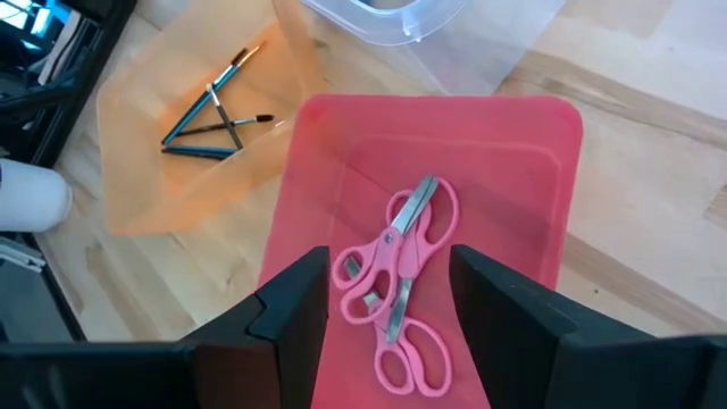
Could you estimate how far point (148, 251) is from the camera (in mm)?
432

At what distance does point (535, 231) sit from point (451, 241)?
0.188ft

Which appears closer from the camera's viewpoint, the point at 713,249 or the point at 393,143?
the point at 713,249

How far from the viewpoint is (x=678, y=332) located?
205mm

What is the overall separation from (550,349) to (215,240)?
0.37 meters

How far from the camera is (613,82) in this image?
241 millimetres

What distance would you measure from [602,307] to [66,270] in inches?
24.58

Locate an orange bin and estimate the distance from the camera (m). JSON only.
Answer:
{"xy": [148, 194], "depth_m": 0.410}

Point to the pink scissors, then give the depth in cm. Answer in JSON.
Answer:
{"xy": [398, 273], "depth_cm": 28.0}

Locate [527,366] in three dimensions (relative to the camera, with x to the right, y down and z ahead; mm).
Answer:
(31, 30, 68)

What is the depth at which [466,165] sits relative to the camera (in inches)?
10.90

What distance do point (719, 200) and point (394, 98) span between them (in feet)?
0.64

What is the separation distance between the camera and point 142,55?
404 millimetres

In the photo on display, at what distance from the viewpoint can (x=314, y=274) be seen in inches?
3.29

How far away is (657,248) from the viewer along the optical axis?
0.709 feet

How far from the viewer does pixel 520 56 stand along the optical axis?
272mm

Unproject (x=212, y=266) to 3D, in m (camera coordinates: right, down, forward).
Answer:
(-0.153, 0.066, 0.379)

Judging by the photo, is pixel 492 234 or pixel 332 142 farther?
pixel 332 142

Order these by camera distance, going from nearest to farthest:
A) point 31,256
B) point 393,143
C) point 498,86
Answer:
point 498,86
point 393,143
point 31,256
